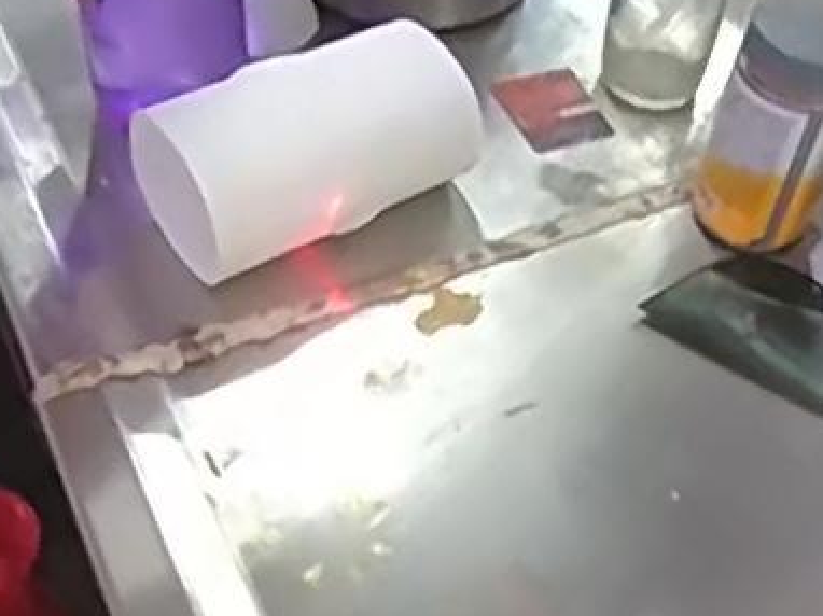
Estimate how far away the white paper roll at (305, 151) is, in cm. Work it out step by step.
Edges: (148, 206), (470, 81)
True size ≈ 14.4 cm
Size in pixels = √((470 − 148)² + (206 − 81)²) = 345 px
Focal length ≈ 1260 px
Depth = focal length × true size ÷ size in pixels = 1260 × 14.4 ÷ 345 = 52.6 cm
